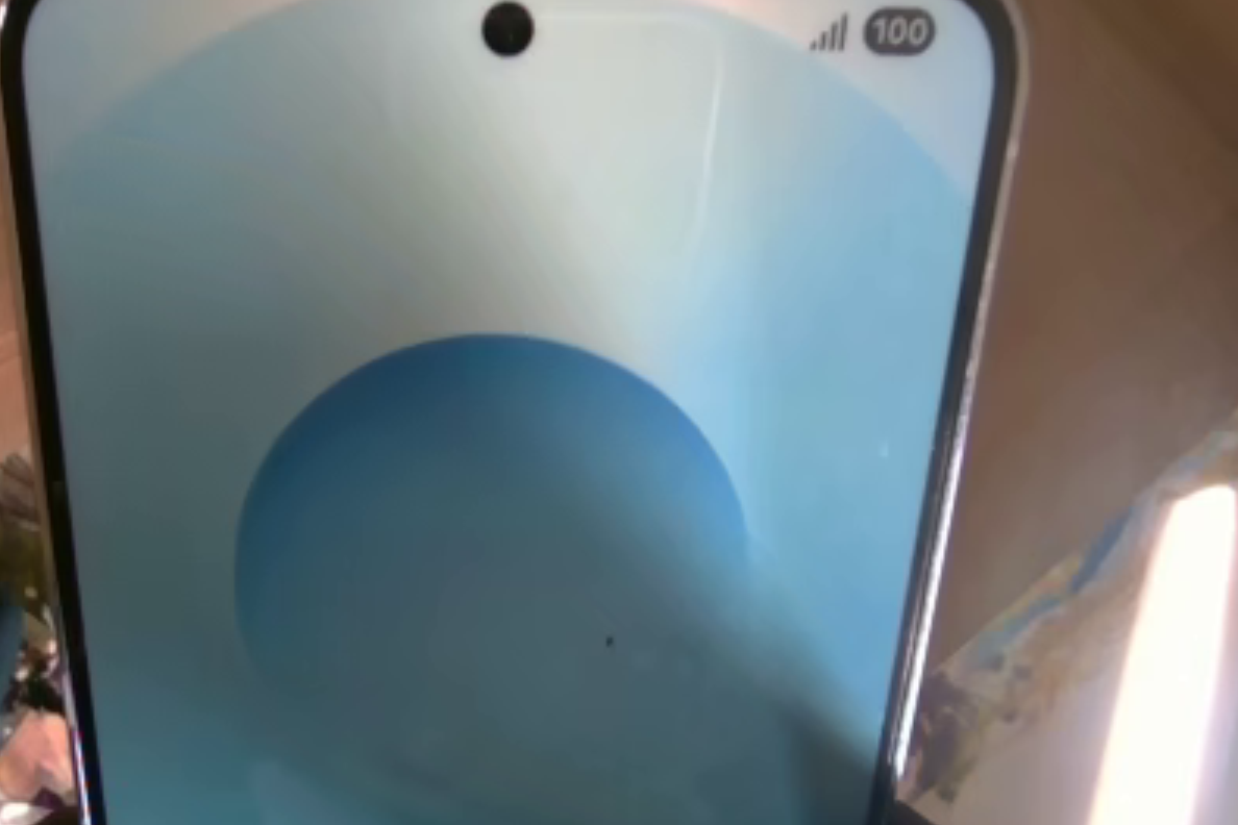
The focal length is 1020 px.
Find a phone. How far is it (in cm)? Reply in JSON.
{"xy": [501, 223], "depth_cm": 7.3}
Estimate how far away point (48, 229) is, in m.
0.074
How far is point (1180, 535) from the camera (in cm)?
236.9
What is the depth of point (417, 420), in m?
0.078
